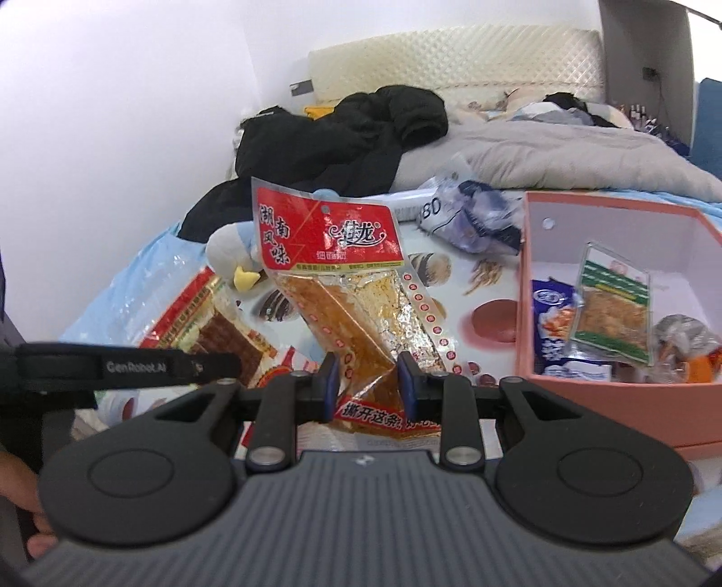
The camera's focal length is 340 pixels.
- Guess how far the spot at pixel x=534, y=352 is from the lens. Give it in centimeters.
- Close to 28 cm.
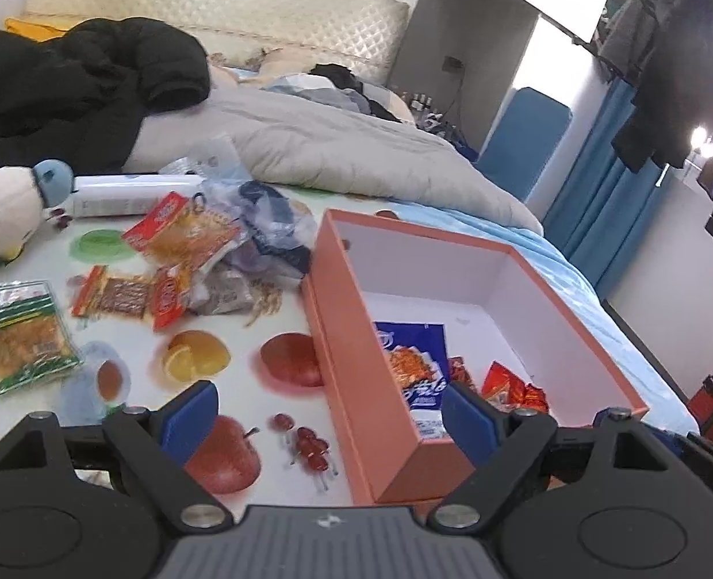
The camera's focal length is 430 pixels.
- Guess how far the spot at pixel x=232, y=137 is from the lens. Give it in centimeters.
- Close to 72 cm.
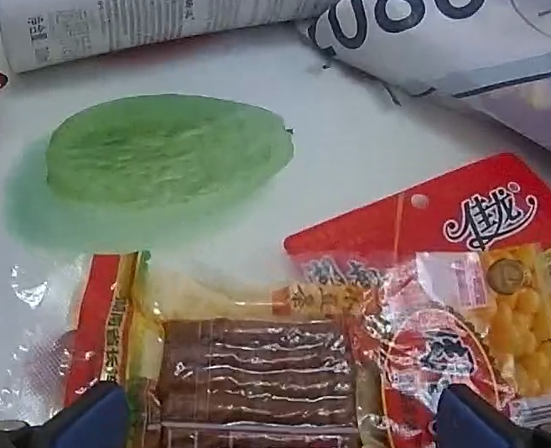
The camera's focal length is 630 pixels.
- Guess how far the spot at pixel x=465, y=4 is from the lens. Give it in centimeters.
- Close to 22 cm.
